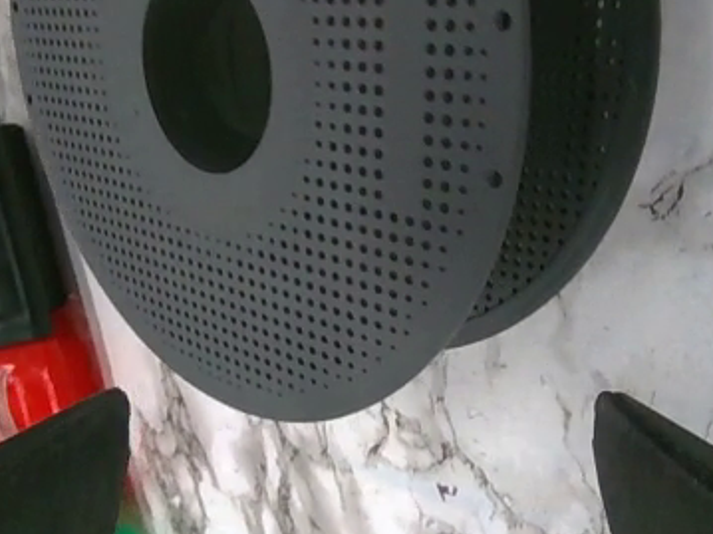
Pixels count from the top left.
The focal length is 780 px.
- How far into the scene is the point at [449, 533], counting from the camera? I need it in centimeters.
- Roughly 28.6 centimeters.
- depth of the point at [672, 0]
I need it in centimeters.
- Roughly 18.8 centimeters.
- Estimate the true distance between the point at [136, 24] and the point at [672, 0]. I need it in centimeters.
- Roughly 14.4 centimeters.
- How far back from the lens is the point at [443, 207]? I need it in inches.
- Roughly 6.6 inches.
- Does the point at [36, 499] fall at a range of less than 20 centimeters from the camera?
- Yes.
